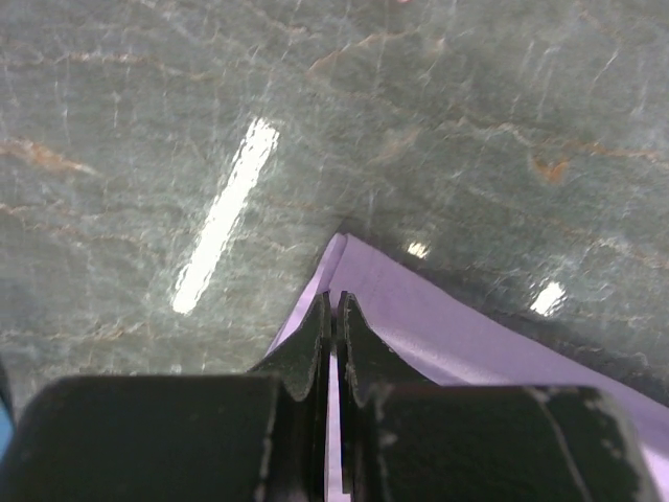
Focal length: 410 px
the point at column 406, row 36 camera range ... 17.9 centimeters.
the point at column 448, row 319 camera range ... 20.3 centimeters.
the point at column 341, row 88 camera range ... 18.5 centimeters.
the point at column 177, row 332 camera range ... 22.0 centimeters.
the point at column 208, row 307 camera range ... 21.7 centimeters.
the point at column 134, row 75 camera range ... 17.9 centimeters.
